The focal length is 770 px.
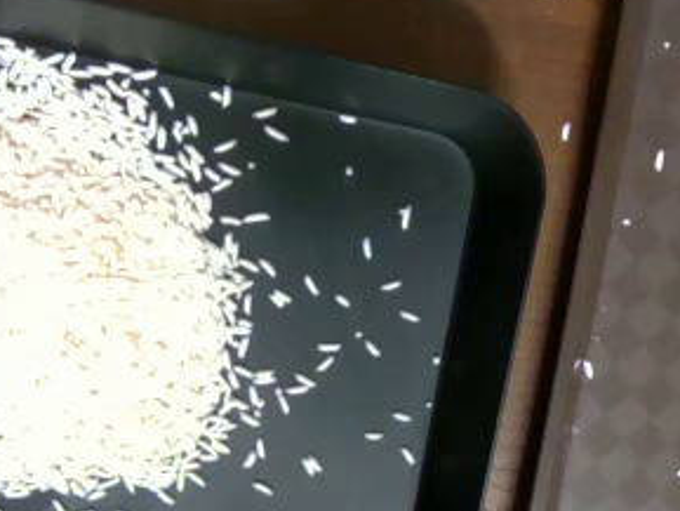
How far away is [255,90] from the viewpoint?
229 mm

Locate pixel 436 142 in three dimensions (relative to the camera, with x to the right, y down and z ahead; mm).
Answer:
(30, -34, 234)

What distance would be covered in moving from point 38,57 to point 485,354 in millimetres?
147

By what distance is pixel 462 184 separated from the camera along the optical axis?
0.24 m

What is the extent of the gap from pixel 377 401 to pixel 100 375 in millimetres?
80

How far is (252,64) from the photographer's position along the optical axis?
218mm

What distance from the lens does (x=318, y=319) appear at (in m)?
0.24

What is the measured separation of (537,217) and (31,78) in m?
0.14

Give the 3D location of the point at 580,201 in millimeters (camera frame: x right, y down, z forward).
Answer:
(78, -18, 240)

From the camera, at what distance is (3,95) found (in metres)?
0.23

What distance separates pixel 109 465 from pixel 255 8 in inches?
5.47

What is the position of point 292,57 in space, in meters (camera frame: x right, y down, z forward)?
(-0.011, -0.050, 0.206)

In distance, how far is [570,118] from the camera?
0.779 ft

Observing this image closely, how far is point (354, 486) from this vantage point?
0.24 metres

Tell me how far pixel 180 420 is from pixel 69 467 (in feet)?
0.11

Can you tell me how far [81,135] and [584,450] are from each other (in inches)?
7.13

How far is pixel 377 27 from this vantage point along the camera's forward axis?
9.15 inches

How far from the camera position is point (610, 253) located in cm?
24.1
